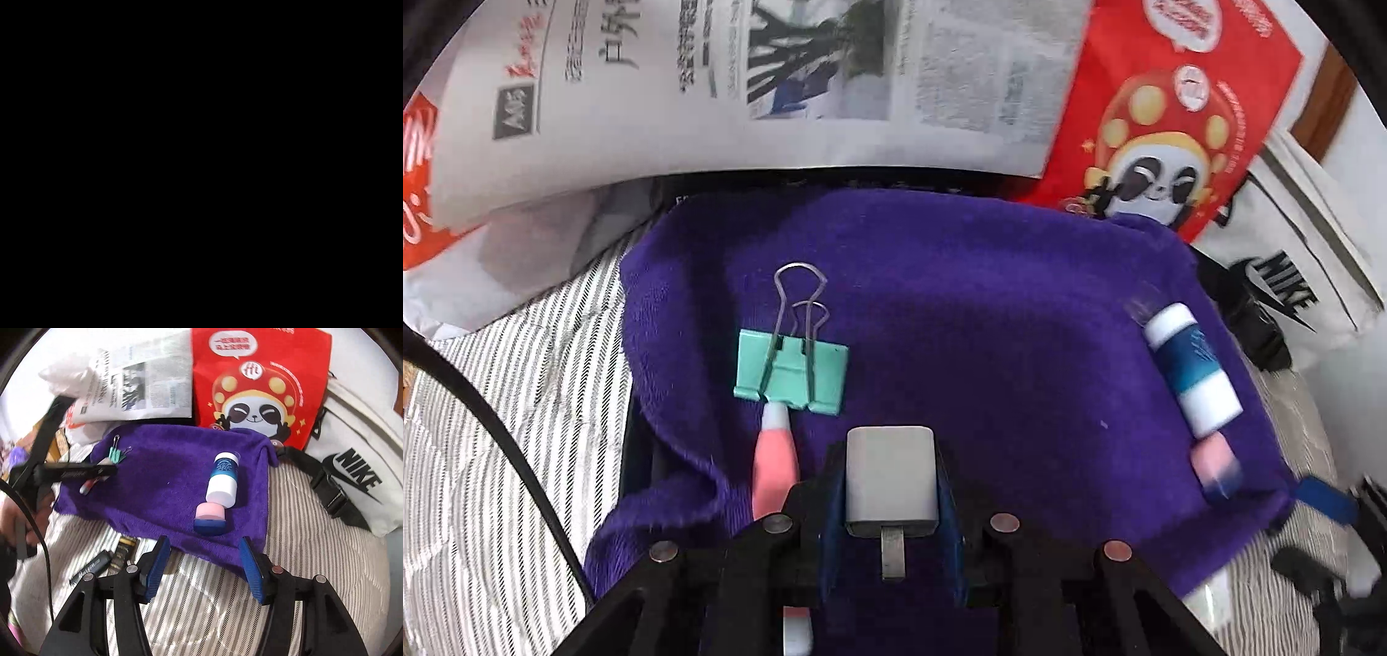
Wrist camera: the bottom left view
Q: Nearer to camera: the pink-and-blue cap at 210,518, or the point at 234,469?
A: the pink-and-blue cap at 210,518
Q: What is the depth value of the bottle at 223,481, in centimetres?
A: 18.2 cm
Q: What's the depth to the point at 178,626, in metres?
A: 0.117 m
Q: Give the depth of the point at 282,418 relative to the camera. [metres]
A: 0.219 m
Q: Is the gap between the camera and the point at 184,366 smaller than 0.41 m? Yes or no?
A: yes
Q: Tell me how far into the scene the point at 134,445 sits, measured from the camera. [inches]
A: 11.6 in
